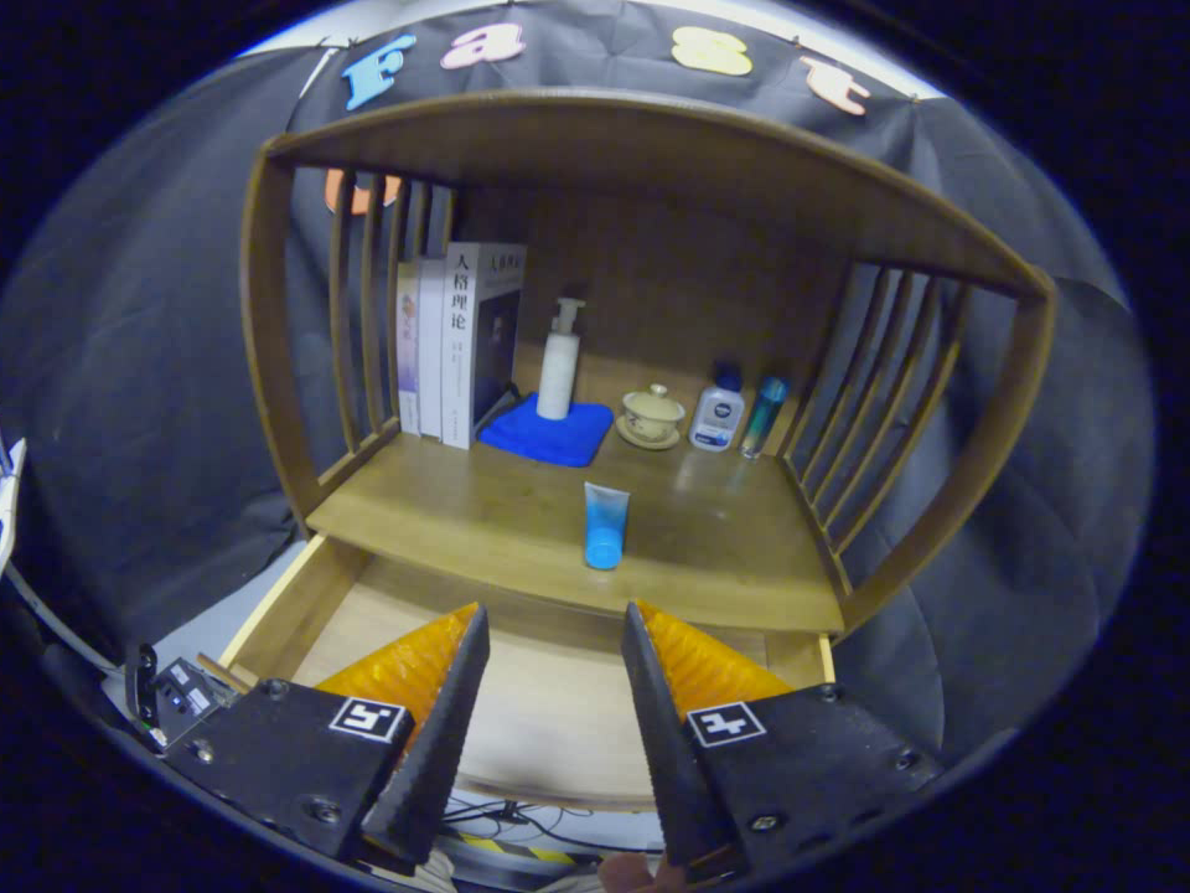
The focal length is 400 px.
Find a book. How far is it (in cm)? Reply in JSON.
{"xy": [484, 277], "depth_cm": 37.5}
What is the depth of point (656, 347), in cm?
51.9
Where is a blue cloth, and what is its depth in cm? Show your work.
Location: (538, 438)
Edges: (493, 420), (601, 438)
Size in pixels = sqrt((601 - 493)**2 + (438 - 420)**2) = 109 px
Real size ~ 14.0 cm
Distance = focal length * real size / size in pixels = 400 * 14.0 / 109 = 51.4 cm
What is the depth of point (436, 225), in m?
0.43
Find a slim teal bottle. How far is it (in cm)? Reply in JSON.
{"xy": [775, 388], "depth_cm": 47.7}
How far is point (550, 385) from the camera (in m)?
0.53
